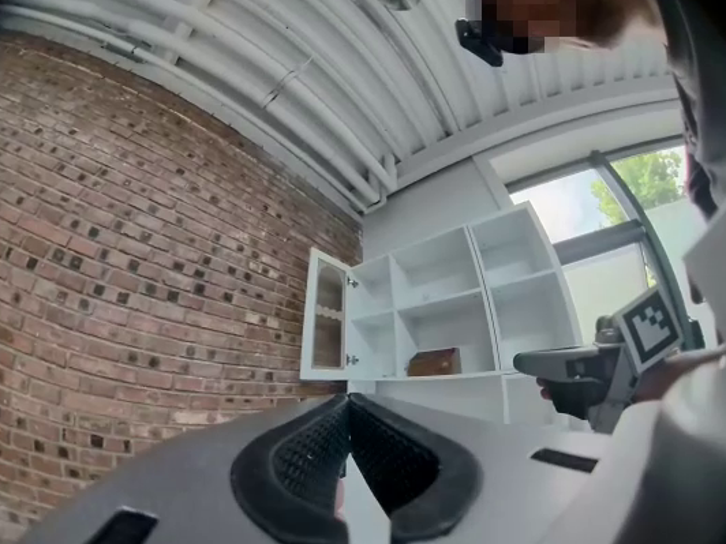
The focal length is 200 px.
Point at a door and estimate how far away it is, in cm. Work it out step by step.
Position in the image: (326, 316)
Opposite edges: (323, 380), (331, 256)
Size in the image = sqrt((331 - 323)^2 + (380 - 256)^2) = 124 px
Actual size ≈ 64.3 cm
Depth = focal length * actual size / size in the image = 200 * 64.3 / 124 = 103.7 cm
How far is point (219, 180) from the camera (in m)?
0.803
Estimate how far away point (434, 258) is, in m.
1.083
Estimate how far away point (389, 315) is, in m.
1.011
